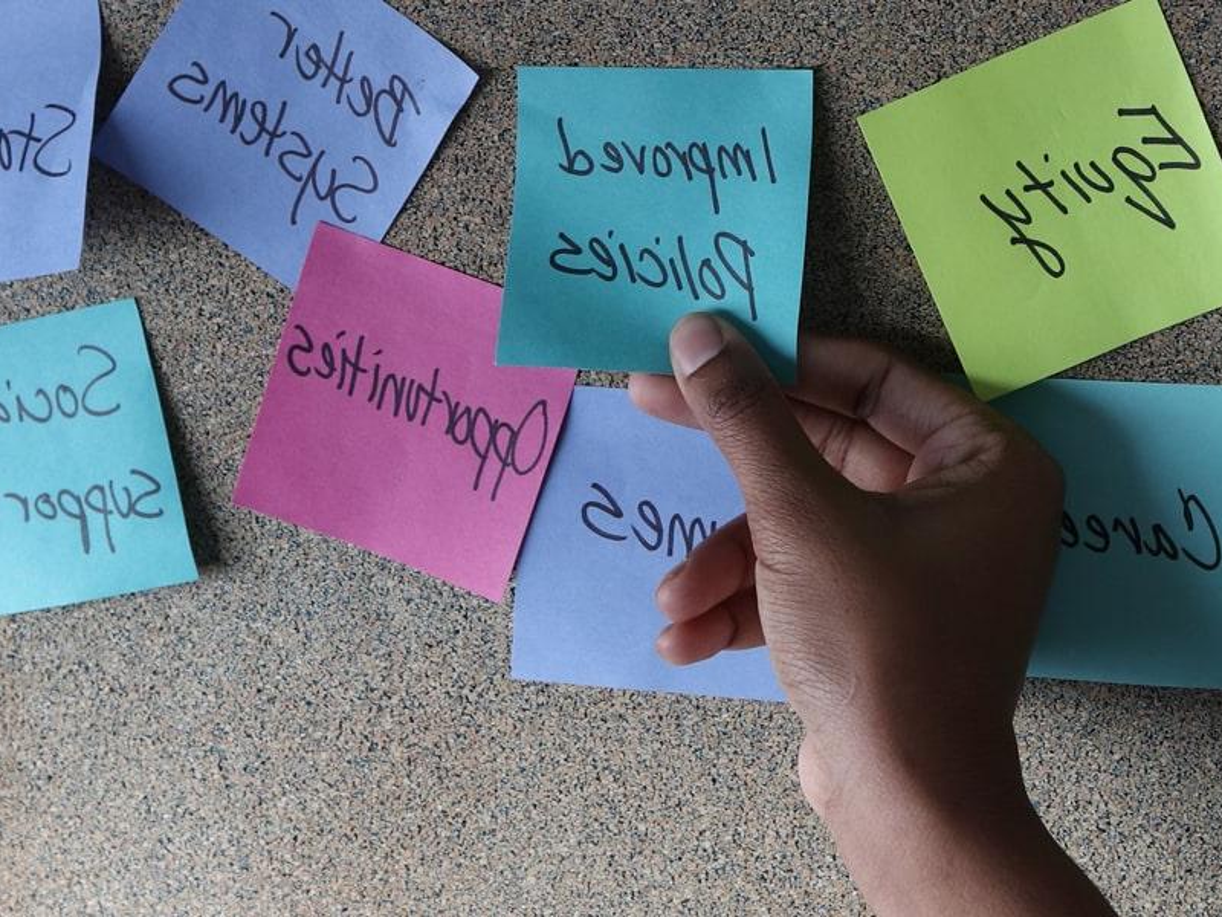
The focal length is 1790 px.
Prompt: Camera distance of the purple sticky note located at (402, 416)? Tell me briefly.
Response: Around 18.4 inches.

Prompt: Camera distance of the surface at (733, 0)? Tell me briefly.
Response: Around 17.2 inches.

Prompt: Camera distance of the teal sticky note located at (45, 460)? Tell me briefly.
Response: Around 19.3 inches.

